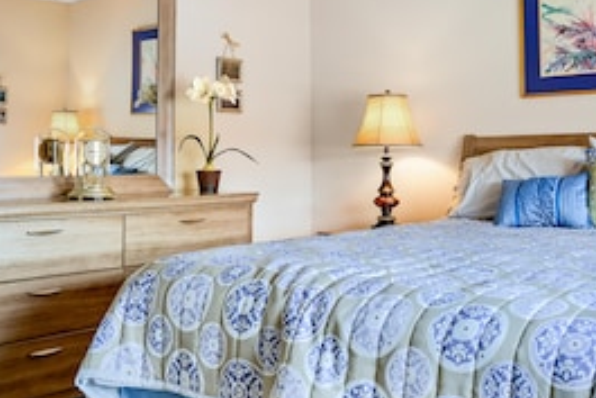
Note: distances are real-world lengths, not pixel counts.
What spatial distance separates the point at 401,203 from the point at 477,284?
278 centimetres

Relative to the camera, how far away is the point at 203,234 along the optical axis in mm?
3611

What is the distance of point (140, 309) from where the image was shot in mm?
2151

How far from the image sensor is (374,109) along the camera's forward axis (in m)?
4.09

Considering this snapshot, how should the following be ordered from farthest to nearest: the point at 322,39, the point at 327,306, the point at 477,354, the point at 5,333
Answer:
the point at 322,39
the point at 5,333
the point at 327,306
the point at 477,354

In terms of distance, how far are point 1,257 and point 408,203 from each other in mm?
2401

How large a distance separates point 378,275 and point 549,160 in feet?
6.54

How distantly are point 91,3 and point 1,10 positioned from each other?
463 millimetres

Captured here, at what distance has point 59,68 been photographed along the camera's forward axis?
342cm

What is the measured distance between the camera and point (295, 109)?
4.81m

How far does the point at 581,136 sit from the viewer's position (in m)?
3.57

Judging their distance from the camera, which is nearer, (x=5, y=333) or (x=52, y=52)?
(x=5, y=333)

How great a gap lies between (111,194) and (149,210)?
0.86 feet

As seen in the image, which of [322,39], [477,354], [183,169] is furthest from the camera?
[322,39]

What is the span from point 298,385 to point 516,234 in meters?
1.46

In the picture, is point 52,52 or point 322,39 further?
point 322,39

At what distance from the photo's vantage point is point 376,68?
452 centimetres

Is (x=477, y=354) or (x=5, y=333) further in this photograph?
(x=5, y=333)

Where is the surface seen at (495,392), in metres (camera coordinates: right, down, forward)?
(0.39, 0.38, 1.32)

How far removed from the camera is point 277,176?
4688mm

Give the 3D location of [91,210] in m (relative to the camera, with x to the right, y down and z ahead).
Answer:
(-0.87, 0.05, 3.11)

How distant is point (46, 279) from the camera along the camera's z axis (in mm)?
2987

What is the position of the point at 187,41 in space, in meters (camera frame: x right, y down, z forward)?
(-0.62, -0.91, 4.09)
